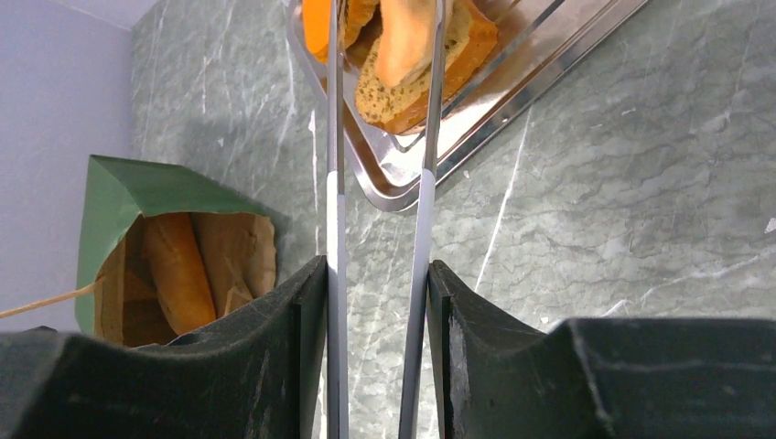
fingers to the metal tray @ 389,187 forward along the tool axis: 14.1 cm
